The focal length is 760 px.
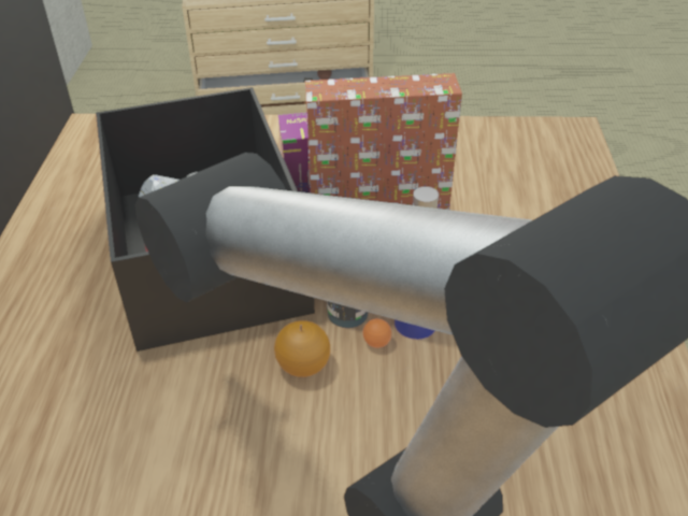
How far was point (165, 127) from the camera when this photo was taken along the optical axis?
1.259m

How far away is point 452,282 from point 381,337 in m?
0.651

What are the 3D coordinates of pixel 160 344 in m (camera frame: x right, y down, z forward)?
(-0.258, 0.122, 1.056)

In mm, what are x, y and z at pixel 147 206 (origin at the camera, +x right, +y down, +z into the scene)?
(-154, -40, 589)

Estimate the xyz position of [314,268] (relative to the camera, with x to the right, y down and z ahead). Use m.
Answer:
(-0.019, 0.007, 0.488)

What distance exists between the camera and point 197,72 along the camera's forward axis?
2.808 m

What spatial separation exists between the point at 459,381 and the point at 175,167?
95.6 cm

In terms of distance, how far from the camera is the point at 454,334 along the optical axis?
0.405 m

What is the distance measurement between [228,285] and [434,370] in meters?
0.302

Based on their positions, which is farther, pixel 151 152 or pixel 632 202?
pixel 151 152

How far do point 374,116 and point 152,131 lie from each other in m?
0.446

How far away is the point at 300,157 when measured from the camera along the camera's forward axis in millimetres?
1122

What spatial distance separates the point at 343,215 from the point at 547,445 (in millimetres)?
579

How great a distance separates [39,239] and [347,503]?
2.659 feet

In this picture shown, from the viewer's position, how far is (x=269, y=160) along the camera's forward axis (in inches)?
47.58

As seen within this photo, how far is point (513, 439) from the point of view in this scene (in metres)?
0.450

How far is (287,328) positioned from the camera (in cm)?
99.5

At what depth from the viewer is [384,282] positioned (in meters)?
0.443

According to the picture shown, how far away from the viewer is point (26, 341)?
1.068 meters
